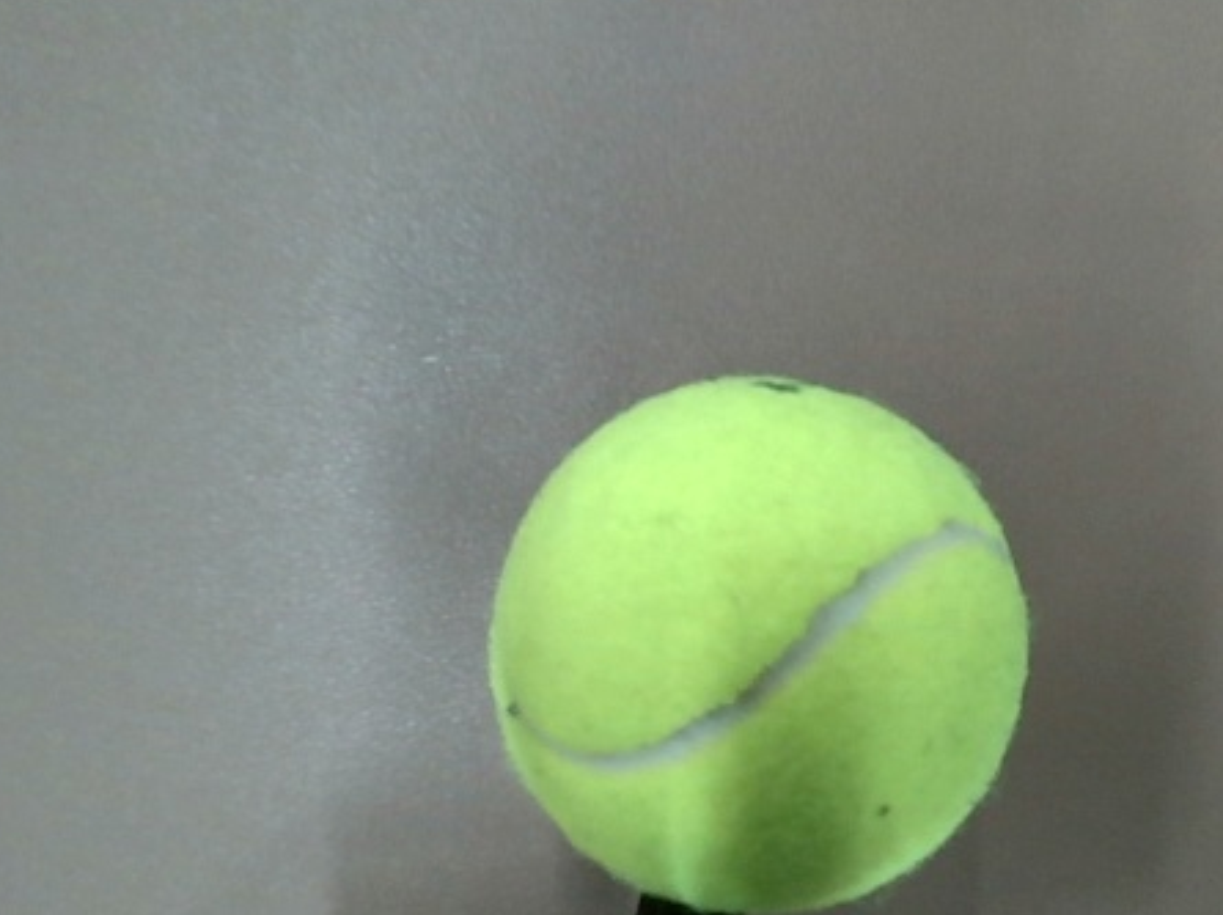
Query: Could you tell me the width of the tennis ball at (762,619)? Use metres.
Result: 0.060 m
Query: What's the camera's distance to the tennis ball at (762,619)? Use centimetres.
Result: 10.6 cm
